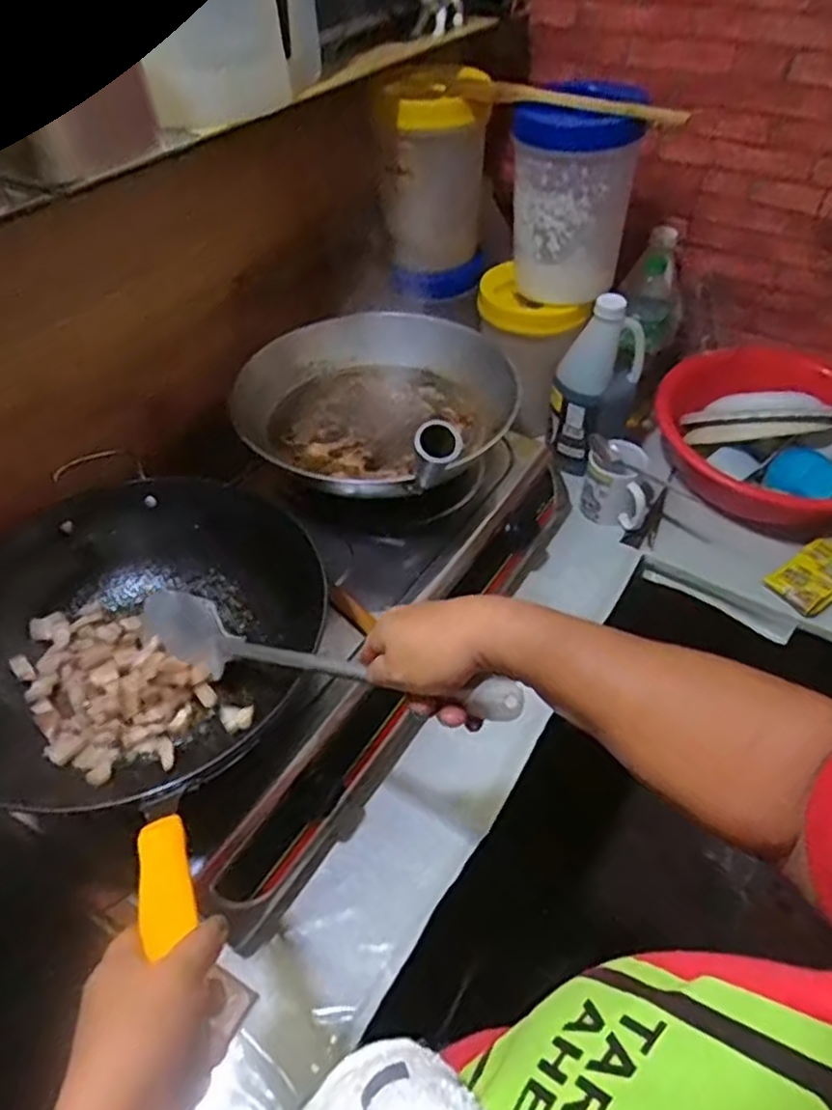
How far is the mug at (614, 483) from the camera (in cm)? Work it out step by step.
Edge pixels: (624, 440), (625, 532)
Actual span ≈ 13.1 cm
Span in pixels = sqrt((625 - 624)^2 + (532 - 440)^2) = 92 px
Focal length ≈ 710 px
Distance = focal length * actual span / span in pixels = 710 * 13.1 / 92 = 101.1 cm
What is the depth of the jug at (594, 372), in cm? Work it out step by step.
Edge pixels: (624, 299), (564, 471)
Actual span ≈ 26.0 cm
Span in pixels = sqrt((624 - 564)^2 + (471 - 299)^2) = 182 px
Distance = focal length * actual span / span in pixels = 710 * 26.0 / 182 = 101.4 cm
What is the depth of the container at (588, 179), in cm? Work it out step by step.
Edge pixels: (584, 79), (560, 306)
Actual span ≈ 30.7 cm
Span in pixels = sqrt((584 - 560)^2 + (306 - 79)^2) = 228 px
Distance = focal length * actual span / span in pixels = 710 * 30.7 / 228 = 95.6 cm
